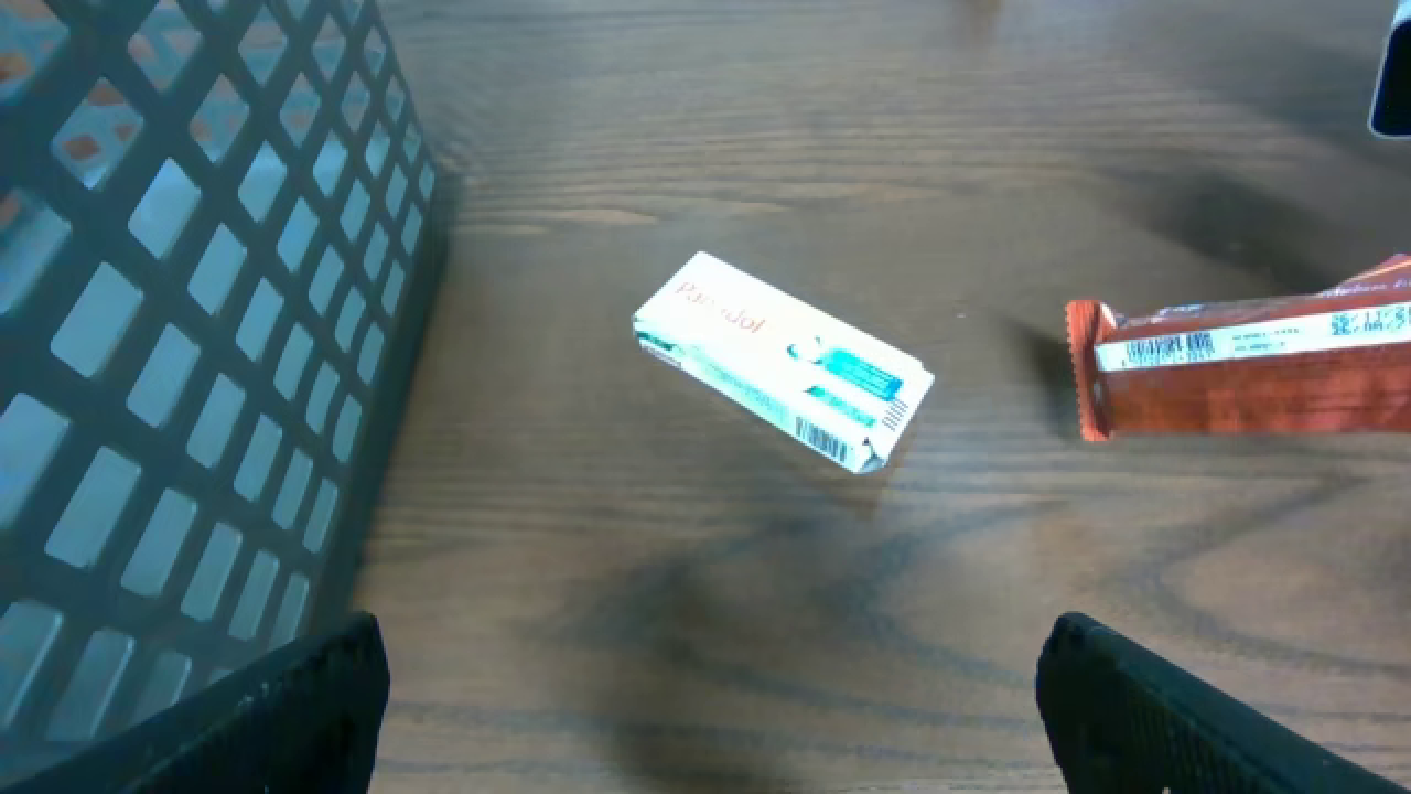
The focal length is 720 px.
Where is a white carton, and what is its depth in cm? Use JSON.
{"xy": [825, 382], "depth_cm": 30.1}
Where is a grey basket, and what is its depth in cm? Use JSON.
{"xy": [217, 175], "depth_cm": 20.0}
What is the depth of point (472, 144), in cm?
44.6
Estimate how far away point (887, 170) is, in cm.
40.2
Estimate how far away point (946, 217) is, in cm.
38.1
